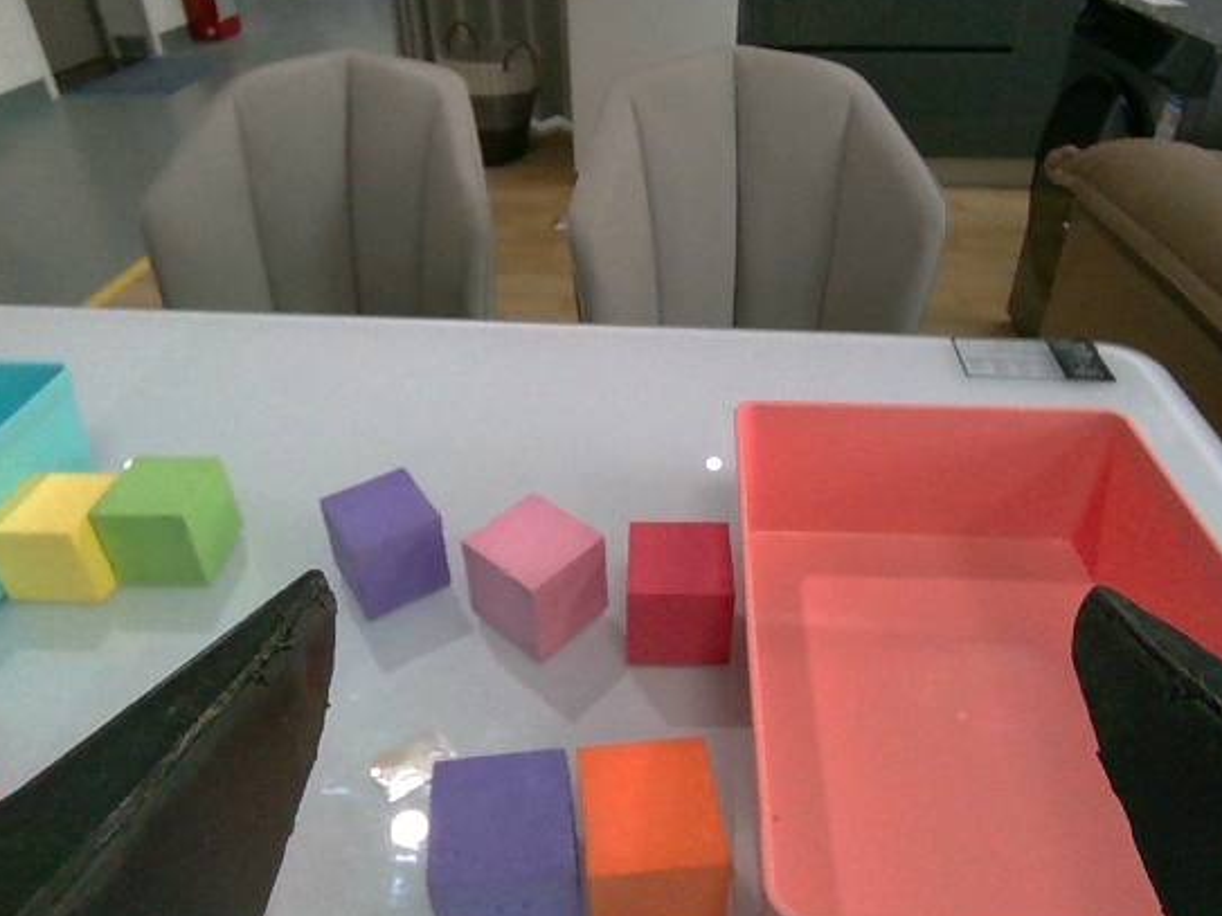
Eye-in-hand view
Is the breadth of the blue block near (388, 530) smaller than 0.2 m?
yep
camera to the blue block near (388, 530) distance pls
0.552 m
